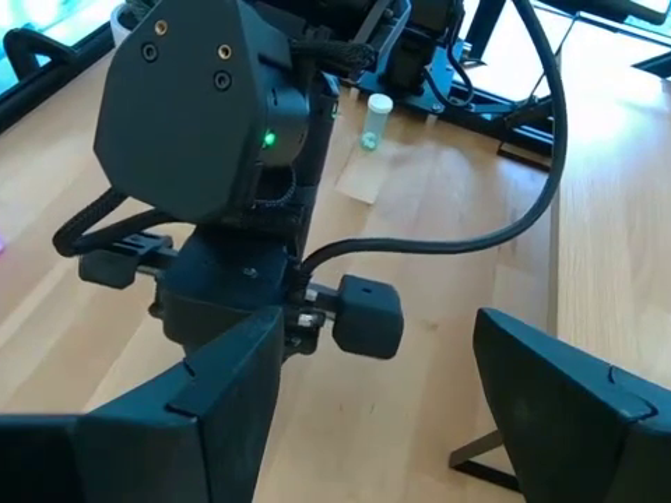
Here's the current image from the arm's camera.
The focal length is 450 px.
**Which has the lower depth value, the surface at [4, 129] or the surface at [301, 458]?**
surface at [301, 458]

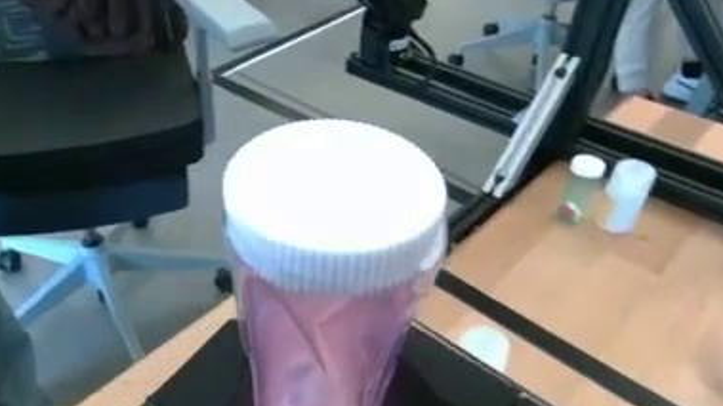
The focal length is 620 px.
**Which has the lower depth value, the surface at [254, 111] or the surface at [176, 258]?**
surface at [176, 258]

